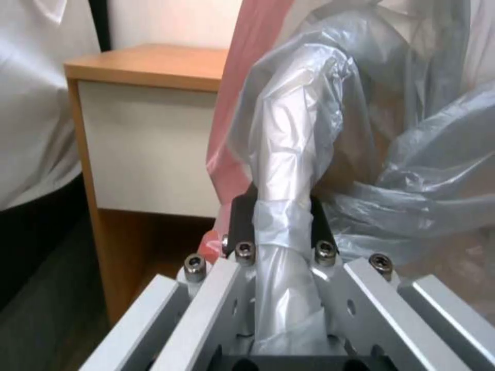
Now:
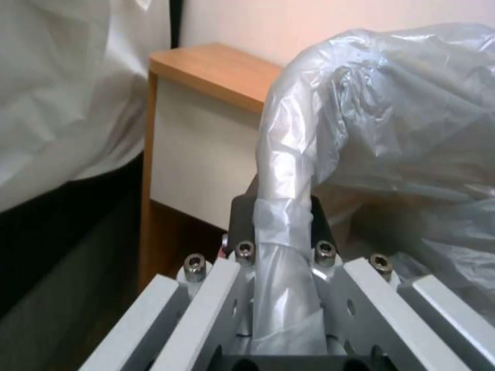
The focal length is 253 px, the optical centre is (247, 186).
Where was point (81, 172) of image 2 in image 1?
[14, 199]
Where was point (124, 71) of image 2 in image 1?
[44, 88]
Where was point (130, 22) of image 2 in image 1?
[43, 36]
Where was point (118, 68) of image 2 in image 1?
[36, 85]
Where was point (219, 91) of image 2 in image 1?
[131, 72]
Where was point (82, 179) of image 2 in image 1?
[18, 206]
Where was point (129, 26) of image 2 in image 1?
[42, 40]
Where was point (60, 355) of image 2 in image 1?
out of view
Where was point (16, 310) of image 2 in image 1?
out of view
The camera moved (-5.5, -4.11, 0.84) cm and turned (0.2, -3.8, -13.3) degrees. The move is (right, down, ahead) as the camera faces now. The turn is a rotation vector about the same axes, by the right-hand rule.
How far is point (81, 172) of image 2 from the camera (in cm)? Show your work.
Same point in image 1: (14, 199)
Lens distortion: small
With the camera's turn undone = (14, 199) rotated by (-0.2, 3.8, 13.3) degrees = (46, 150)
Disparity in x = 46 - 81 = -35 px
Pixels from centre = 46 - 247 = -201 px
Depth = (focal length * move right - pixels from centre * move ahead) / disparity = (253 * (-5.5) - (-201) * 0.84) / (-35) = (-1391.5 - (-168.84)) / (-35) = -1222.66 / (-35) = 34.9 cm
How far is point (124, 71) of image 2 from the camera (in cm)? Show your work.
Same point in image 1: (44, 88)
Lens distortion: small, but non-square pixels can throw off triangulation
Depth ≈ 38.3 cm
